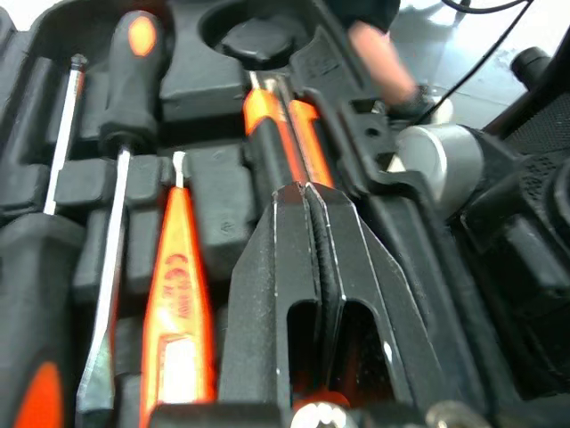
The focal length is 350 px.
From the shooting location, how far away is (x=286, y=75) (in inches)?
6.18

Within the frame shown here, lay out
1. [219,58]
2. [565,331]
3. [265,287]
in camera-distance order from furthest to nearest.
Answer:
1. [219,58]
2. [565,331]
3. [265,287]

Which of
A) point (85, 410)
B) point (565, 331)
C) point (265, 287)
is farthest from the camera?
point (565, 331)

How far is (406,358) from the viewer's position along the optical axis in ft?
0.178

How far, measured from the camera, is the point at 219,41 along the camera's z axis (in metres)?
0.179

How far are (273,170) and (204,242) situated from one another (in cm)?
3.2

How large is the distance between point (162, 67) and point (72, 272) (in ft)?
0.328

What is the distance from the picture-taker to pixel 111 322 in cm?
9.7

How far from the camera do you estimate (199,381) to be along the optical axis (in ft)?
0.264

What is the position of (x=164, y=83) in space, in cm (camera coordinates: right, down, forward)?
(-5.1, -5.6, 14.9)

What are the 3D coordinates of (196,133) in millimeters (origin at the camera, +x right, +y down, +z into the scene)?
(-37, -34, 149)

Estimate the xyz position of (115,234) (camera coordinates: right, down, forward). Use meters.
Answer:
(-0.053, 0.007, 0.110)

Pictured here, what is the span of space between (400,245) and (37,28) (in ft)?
0.604

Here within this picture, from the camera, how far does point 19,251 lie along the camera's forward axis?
0.098 metres

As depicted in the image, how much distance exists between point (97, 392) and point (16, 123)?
0.354ft

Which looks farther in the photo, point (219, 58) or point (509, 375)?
point (219, 58)

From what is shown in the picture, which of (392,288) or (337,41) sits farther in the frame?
(337,41)

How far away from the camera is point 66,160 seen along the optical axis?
13.1 centimetres

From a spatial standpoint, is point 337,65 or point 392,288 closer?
point 392,288

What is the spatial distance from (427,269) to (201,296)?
6.5 cm

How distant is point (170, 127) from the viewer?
146 millimetres

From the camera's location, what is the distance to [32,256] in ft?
0.321

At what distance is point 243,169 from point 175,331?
2.31 inches
